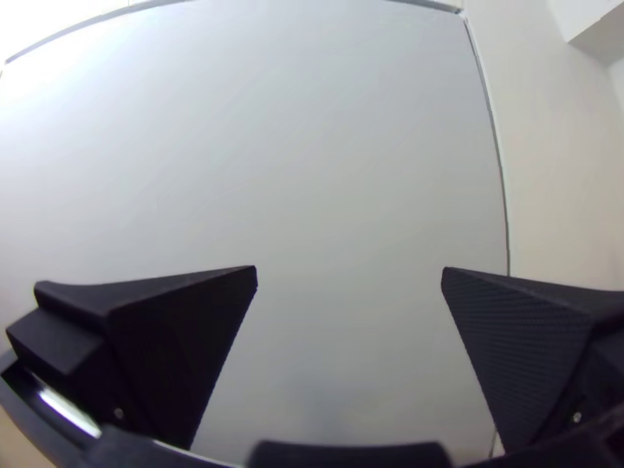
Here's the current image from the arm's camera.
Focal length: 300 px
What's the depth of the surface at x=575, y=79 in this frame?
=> 68.7 cm
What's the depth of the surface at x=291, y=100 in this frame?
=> 61.8 cm
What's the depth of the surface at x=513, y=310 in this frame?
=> 5.9 cm
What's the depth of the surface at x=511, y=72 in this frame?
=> 66.1 cm
